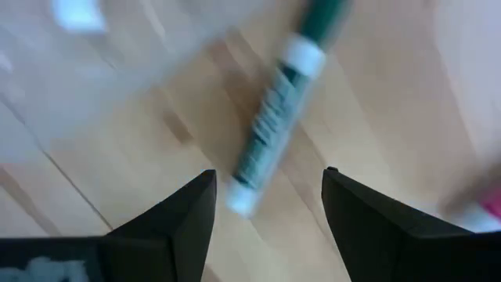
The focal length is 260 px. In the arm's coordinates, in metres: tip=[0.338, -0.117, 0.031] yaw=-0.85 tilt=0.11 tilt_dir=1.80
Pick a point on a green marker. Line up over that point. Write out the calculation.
Green marker: pixel (279, 111)
Going straight down, the gripper lands at: (274, 152)
Error right in the image ~ 0.003 m
Error up in the image ~ 0.024 m
Image right, in the arm's axes = (cos(yaw), sin(yaw)) = (cos(-0.85), sin(-0.85)) = (0.660, -0.751)
Image up, in the arm's axes = (-sin(yaw), cos(yaw)) = (0.751, 0.660)
Move = error right * image right + error up * image up = 0.003 * (0.660, -0.751) + 0.024 * (0.751, 0.660) = (0.020, 0.014) m
Target = tip + move = (0.338, -0.117) + (0.020, 0.014) = (0.358, -0.103) m
Distance to move = sqrt(0.020**2 + 0.014**2) = 0.024 m
Lined up to begin with (within 0.02 m)? 0.024 >= 0.02, so no
